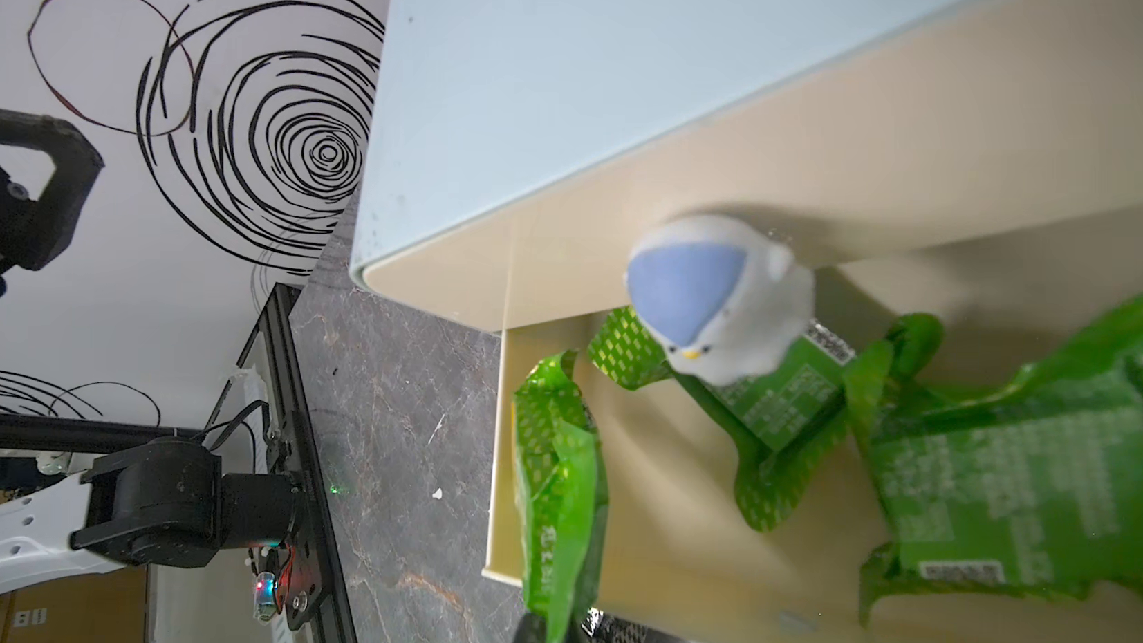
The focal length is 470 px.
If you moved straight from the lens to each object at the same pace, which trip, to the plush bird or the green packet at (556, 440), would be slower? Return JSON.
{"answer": "the green packet"}
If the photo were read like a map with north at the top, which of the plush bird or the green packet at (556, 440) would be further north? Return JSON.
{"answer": "the plush bird"}
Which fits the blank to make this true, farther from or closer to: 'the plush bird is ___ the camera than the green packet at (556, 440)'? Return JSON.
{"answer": "closer to"}
